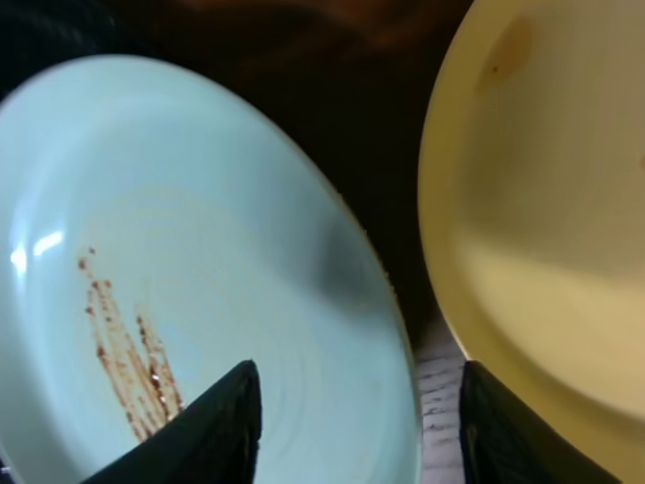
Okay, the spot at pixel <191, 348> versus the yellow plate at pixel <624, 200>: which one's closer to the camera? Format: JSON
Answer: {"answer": "yellow plate at pixel <624, 200>"}
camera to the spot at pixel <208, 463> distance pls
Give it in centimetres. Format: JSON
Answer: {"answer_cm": 6.7}
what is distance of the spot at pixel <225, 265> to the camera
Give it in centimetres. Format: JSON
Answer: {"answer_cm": 15.3}
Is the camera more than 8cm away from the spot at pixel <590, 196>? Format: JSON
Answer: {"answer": true}
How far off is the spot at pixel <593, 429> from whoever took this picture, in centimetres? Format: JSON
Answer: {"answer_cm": 13.3}
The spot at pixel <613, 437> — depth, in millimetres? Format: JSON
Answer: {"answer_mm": 131}
